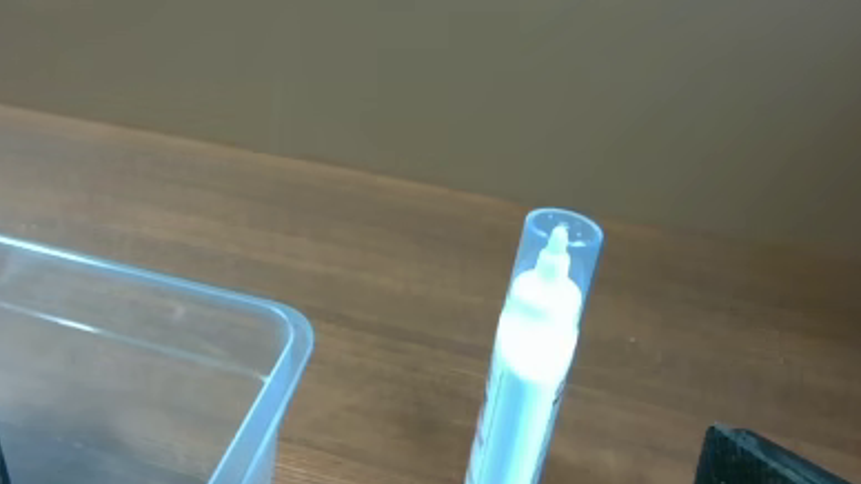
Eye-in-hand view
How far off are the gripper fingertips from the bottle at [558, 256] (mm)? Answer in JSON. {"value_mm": 190}
